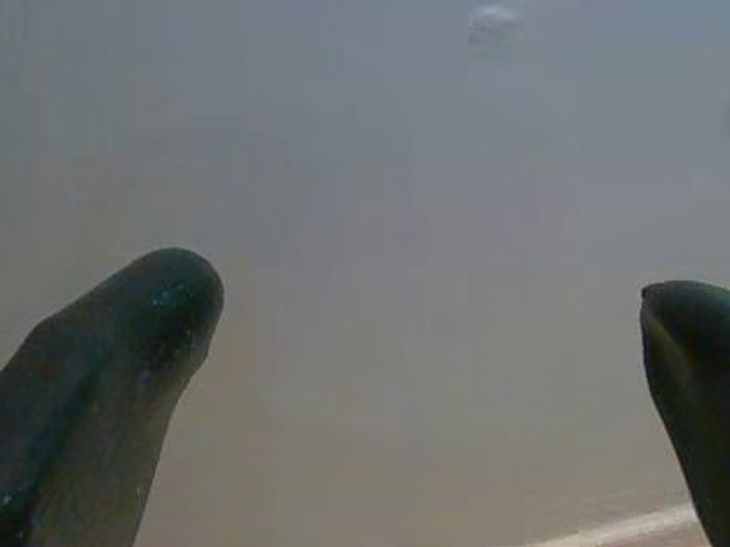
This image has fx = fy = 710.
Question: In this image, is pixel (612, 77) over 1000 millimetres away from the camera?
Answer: no

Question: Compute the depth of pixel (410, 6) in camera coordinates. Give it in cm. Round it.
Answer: roughly 36 centimetres

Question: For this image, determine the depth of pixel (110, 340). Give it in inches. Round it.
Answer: roughly 3 inches

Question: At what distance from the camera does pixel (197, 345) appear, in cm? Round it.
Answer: roughly 9 centimetres

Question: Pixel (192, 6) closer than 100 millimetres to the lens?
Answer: no

